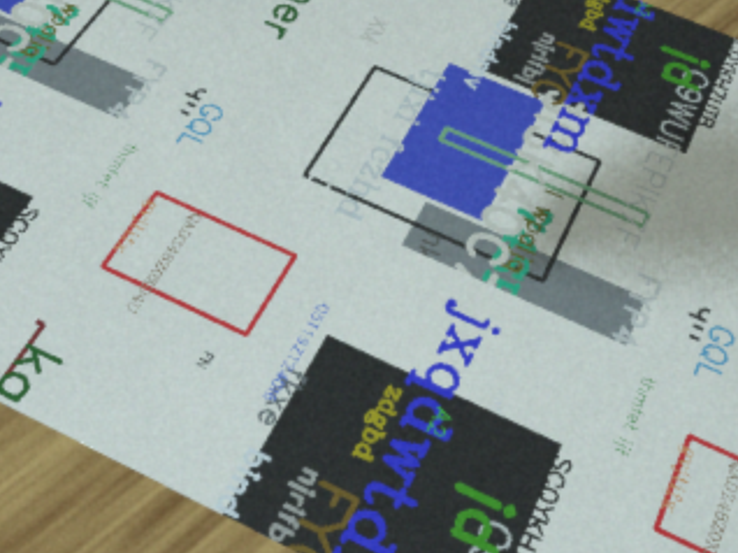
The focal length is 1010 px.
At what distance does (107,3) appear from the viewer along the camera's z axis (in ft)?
1.070

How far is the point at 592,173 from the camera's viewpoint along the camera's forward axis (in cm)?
30.0

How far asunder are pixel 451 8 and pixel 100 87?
0.113 meters

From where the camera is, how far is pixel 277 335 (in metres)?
0.273

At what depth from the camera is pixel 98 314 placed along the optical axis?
10.80 inches

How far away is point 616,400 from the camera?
266 mm

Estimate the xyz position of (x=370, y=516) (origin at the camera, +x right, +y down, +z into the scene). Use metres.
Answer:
(0.000, 0.059, 0.250)

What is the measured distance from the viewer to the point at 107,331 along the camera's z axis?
0.272 meters

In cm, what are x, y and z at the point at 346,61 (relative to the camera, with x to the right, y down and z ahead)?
(-0.7, -6.7, 31.8)

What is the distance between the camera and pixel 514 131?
1.007ft

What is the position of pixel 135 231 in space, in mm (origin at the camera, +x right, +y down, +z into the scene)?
(-65, -13, 287)

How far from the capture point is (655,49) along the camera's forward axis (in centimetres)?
32.4

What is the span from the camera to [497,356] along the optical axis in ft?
0.890
